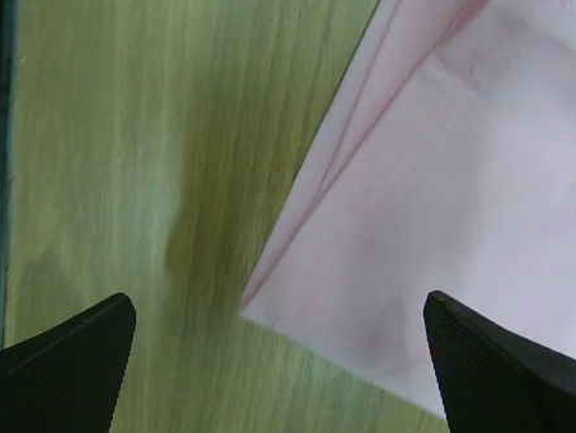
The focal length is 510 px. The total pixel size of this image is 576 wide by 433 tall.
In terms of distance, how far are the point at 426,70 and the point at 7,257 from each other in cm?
15.3

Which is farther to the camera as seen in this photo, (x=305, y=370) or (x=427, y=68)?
(x=305, y=370)

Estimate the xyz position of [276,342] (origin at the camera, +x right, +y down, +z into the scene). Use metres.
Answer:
(-0.004, 0.045, 0.179)

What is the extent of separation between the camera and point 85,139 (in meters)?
0.16

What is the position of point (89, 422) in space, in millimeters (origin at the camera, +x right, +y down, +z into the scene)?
(-46, 48, 115)

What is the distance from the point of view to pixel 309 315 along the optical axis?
175 mm

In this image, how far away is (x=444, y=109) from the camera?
15.6 centimetres

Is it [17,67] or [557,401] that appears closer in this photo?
[557,401]

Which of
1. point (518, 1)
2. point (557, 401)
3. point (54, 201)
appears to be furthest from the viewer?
point (54, 201)

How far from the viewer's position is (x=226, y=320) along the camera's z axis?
0.583ft

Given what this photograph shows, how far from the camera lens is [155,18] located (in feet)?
0.50

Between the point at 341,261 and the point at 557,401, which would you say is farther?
the point at 341,261

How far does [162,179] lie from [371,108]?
0.232ft

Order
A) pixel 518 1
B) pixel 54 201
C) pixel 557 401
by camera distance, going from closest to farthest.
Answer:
pixel 557 401 < pixel 518 1 < pixel 54 201

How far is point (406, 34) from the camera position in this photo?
0.15 meters

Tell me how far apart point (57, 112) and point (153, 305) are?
0.07 metres

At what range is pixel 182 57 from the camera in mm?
156

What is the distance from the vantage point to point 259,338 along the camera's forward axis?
179 millimetres

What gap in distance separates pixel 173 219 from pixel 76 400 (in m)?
0.07

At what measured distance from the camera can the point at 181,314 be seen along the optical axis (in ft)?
0.58

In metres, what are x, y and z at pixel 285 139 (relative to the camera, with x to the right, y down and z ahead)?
(-0.001, -0.024, 0.161)

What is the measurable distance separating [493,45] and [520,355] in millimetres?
99

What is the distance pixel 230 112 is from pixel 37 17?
6.4 centimetres
